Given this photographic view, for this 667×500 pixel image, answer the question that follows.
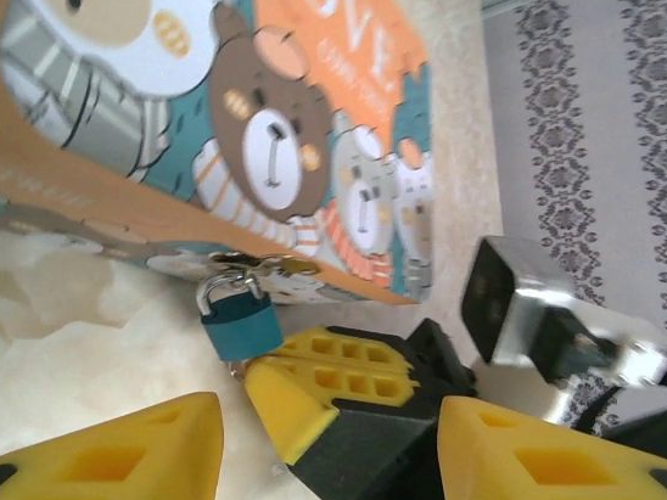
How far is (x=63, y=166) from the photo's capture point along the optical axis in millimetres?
83

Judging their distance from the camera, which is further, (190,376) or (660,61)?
(660,61)

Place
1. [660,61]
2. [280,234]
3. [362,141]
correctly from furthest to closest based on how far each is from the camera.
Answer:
1. [660,61]
2. [362,141]
3. [280,234]

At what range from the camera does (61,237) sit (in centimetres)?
13.7

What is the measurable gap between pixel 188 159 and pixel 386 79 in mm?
115

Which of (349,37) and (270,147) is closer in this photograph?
(270,147)

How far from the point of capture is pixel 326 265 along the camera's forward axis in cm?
14.2

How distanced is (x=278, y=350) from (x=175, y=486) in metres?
0.124

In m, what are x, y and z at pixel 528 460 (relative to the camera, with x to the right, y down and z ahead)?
(0.029, 0.031, 0.071)

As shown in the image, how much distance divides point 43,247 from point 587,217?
2.210 feet

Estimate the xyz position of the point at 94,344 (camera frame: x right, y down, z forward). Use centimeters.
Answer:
(-7.7, 3.1, 15.3)

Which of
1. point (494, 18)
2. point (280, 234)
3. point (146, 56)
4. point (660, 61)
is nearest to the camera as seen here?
point (146, 56)

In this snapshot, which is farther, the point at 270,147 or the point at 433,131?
the point at 433,131

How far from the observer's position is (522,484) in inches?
2.41

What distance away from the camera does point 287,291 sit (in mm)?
182

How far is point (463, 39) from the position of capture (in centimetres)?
58.1

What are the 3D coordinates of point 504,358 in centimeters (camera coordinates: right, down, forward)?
(6.4, 4.1, 18.0)

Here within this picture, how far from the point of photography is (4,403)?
0.425 feet

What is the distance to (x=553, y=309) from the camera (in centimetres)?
16.8

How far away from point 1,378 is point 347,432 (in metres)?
0.111

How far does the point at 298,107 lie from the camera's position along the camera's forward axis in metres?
0.137

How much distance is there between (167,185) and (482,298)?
0.141 metres

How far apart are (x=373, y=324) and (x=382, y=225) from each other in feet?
0.492
